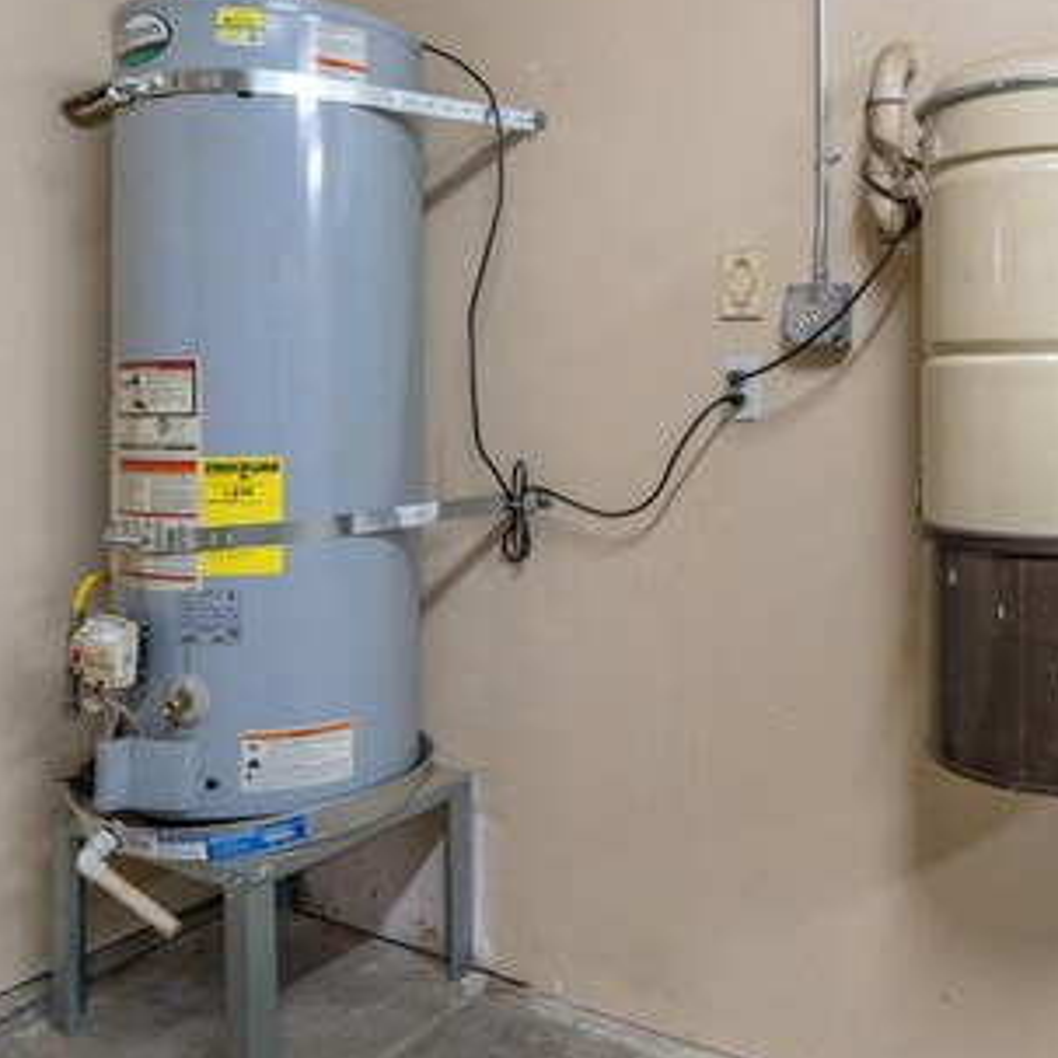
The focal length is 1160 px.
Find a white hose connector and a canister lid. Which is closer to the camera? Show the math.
White hose connector: pixel (888, 134), depth ≈ 193.0 cm
Canister lid: pixel (1049, 75), depth ≈ 163.6 cm
Depths: 163.6 < 193.0
Closer: canister lid
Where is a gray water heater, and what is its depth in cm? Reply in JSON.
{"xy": [263, 403], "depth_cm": 202.6}
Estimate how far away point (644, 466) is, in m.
2.29
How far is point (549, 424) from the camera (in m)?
2.41
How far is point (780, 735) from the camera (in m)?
2.14
